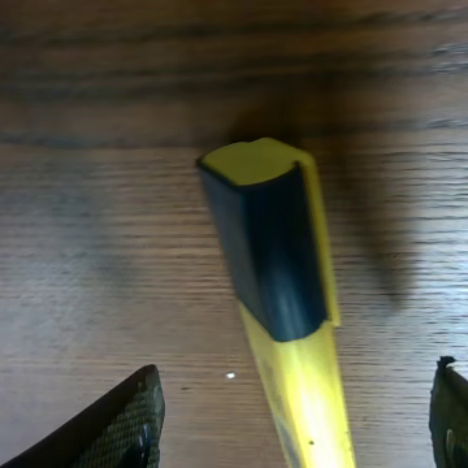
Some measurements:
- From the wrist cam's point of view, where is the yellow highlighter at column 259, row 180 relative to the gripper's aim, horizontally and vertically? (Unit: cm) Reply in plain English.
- Adjust 0.6 centimetres to the left and 5.0 centimetres up.
